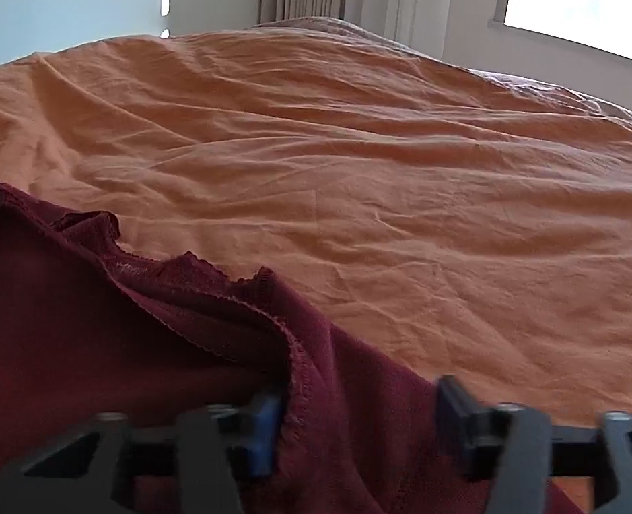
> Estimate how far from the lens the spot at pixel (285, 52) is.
roughly 591 mm
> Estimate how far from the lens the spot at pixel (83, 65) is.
roughly 598 mm
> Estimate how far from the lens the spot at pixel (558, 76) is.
roughly 2257 mm
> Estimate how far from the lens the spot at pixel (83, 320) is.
roughly 182 mm
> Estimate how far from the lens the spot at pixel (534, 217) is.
roughly 339 mm
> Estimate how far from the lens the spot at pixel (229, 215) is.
roughly 324 mm
